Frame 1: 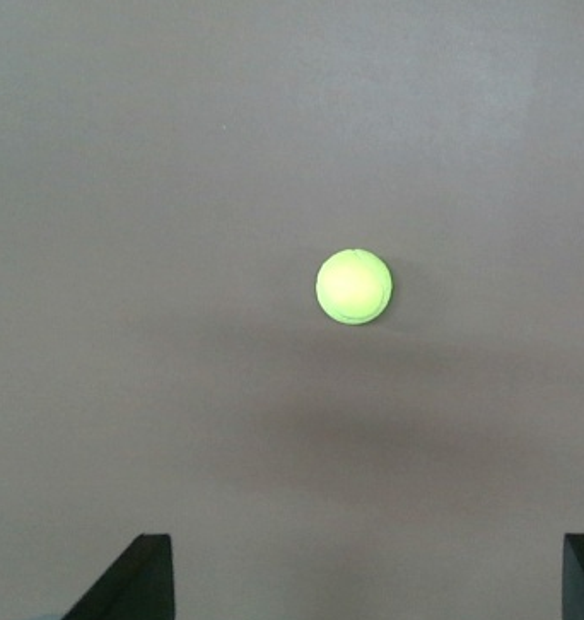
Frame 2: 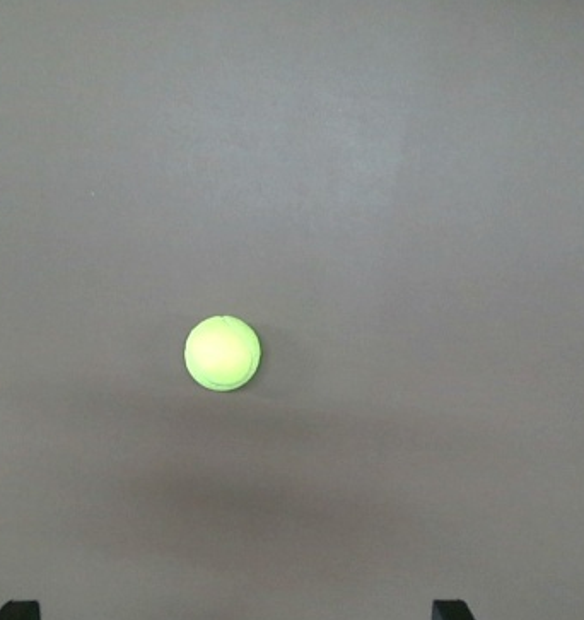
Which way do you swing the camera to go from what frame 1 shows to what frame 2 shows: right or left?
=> right
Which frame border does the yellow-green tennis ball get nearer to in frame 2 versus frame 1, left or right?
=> left
